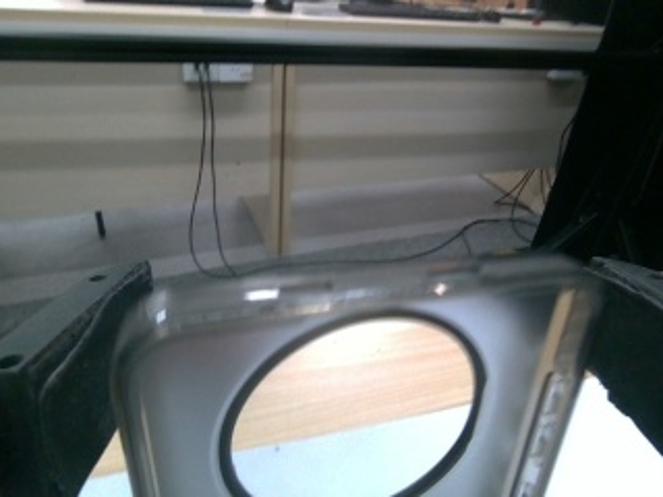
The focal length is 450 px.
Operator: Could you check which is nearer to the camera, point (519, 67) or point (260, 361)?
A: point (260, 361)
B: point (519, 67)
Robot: A
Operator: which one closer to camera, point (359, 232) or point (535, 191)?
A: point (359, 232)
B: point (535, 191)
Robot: A
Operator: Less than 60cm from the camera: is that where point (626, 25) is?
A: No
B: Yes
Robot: A
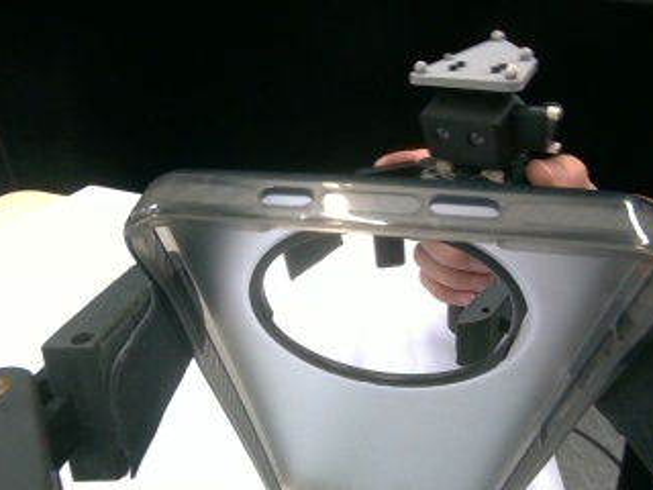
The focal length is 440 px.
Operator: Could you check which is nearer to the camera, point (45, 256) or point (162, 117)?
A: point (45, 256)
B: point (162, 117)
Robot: A
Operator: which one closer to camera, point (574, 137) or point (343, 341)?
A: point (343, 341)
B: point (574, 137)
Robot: A
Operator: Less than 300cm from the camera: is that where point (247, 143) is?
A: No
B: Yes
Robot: B
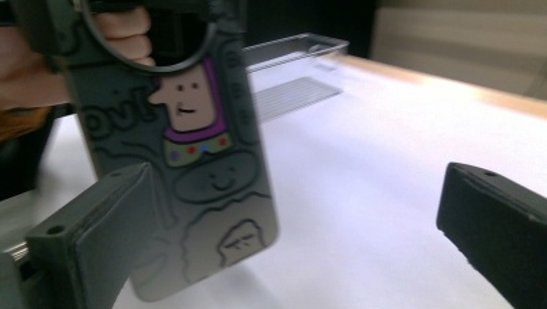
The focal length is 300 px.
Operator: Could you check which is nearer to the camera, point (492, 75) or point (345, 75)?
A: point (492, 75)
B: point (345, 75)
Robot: B
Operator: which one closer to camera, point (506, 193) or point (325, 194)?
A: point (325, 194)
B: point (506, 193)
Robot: B
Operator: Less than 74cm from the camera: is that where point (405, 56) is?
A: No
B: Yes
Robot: A
